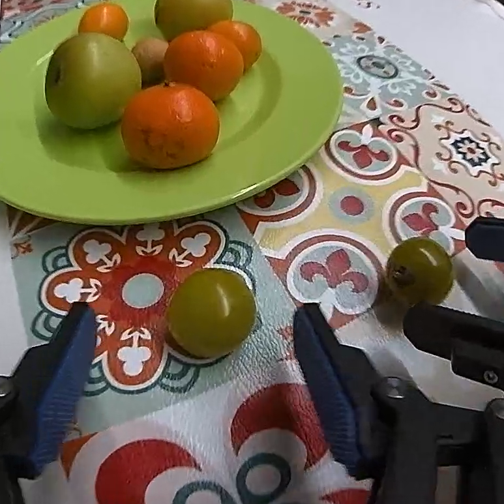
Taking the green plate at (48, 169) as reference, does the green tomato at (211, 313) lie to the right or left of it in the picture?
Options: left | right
right
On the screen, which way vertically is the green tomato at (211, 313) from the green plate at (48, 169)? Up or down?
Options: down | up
down
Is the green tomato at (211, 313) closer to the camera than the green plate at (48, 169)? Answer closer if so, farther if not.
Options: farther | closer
closer
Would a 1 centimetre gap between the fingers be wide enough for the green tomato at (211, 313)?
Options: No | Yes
No
